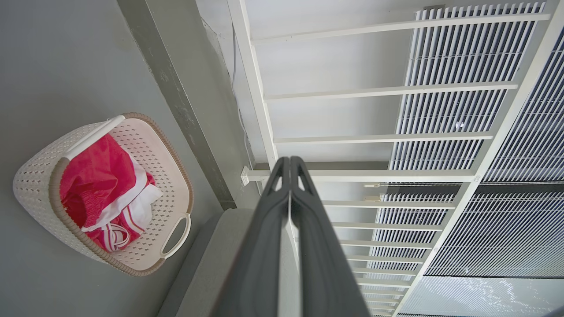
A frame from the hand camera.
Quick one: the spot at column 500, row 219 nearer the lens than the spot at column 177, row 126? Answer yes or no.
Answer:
No.
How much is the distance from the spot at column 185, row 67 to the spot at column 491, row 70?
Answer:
959 millimetres.
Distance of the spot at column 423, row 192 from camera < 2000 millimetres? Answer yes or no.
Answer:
Yes.
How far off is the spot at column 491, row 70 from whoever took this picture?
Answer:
660 millimetres.
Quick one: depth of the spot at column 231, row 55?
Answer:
892 millimetres.
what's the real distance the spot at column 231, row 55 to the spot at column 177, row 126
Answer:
403 millimetres.
